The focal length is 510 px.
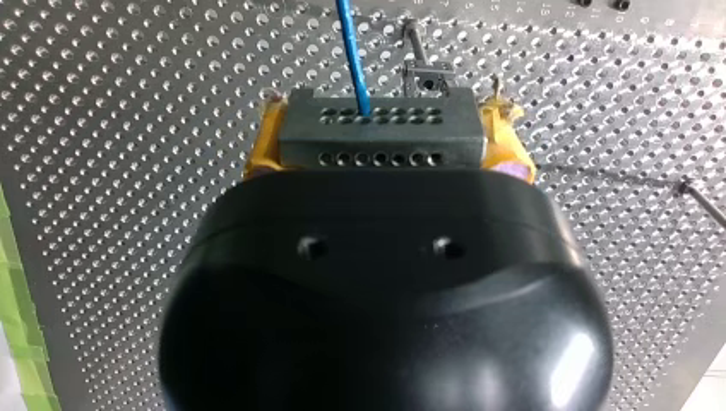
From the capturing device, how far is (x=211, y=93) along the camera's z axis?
44.1 centimetres

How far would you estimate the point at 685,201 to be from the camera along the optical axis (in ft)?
1.639

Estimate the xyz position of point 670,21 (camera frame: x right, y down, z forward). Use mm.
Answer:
(244, -150, 407)

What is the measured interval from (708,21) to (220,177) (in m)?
0.434

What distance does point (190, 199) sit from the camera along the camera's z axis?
1.644 feet

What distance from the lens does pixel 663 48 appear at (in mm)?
419

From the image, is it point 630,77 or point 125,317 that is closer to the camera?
point 630,77

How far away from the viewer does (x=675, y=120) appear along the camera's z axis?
45.3cm

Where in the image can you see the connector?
[382, 142]

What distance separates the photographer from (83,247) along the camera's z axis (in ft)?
1.755

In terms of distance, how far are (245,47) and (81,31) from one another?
0.430ft

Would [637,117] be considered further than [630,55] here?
Yes

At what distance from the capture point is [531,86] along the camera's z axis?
1.432ft

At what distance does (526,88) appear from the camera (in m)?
0.439

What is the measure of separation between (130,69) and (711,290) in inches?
24.64

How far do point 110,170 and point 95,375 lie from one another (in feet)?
1.018

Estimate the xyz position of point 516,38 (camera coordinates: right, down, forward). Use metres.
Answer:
(0.125, -0.139, 0.416)
